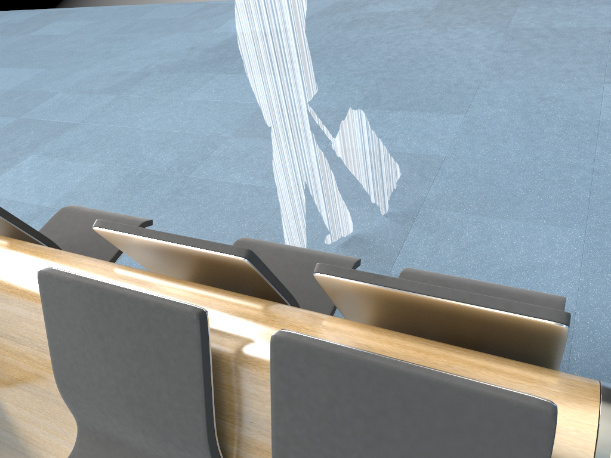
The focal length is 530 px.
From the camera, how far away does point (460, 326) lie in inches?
42.5

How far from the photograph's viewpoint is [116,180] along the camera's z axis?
3.41 meters

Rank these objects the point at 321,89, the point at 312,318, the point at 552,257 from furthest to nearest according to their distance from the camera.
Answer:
the point at 321,89
the point at 552,257
the point at 312,318

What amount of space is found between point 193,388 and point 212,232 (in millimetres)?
1714

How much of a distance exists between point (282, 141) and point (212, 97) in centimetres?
232

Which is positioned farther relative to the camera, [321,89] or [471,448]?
[321,89]

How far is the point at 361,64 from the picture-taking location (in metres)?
4.21

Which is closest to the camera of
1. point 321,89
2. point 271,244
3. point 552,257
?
point 271,244

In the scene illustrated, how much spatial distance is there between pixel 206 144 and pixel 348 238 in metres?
1.49

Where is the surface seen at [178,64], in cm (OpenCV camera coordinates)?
(-119, -155, 496)

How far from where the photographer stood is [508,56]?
3849 mm

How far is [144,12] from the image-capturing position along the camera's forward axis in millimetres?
6719

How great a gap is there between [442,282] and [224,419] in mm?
812

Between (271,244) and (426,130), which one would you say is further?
(426,130)

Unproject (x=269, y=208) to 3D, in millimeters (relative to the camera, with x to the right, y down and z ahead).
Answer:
(-193, -112, 2870)

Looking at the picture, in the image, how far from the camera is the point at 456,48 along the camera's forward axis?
4129 millimetres

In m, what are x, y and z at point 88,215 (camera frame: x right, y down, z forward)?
(-0.96, -0.06, 2.35)

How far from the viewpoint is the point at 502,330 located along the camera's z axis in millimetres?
1015

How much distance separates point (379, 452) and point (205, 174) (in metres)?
2.56

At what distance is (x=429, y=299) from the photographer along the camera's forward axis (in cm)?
100

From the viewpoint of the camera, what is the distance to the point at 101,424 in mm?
1372

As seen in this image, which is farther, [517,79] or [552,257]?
[517,79]

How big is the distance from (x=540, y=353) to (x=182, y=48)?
502 centimetres
